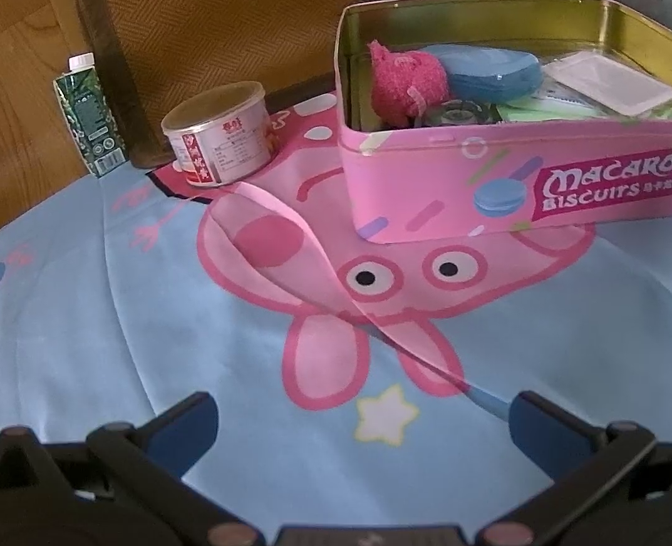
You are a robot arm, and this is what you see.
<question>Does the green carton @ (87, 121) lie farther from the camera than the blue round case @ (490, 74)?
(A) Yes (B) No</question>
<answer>A</answer>
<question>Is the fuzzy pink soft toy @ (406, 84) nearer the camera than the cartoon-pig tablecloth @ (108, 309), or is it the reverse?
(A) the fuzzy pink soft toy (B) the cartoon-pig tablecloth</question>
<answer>B</answer>
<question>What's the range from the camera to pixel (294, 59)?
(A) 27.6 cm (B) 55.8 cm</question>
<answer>B</answer>
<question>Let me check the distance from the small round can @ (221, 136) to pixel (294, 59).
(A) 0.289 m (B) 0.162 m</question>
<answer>A</answer>
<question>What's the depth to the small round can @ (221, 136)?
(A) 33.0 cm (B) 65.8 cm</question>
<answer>A</answer>
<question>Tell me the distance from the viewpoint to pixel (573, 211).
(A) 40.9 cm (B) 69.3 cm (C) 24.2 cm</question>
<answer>C</answer>
